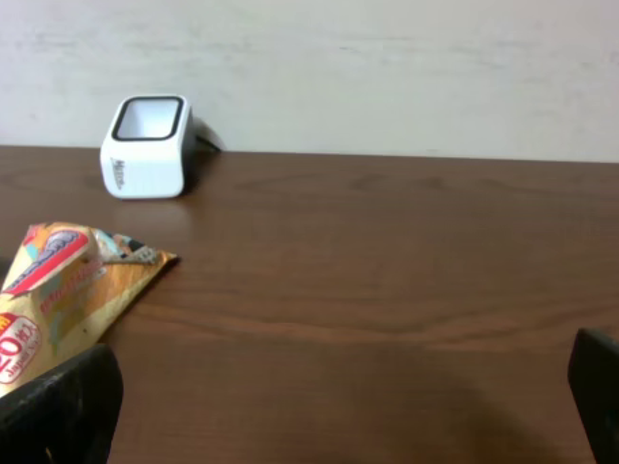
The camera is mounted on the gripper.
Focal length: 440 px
Does the snack bag at (82, 272) appear on the right-hand side relative to the gripper? True or false?
Answer: False
tcp to the snack bag at (82, 272) along the approach axis, how far
(in m)
Answer: 0.191 m
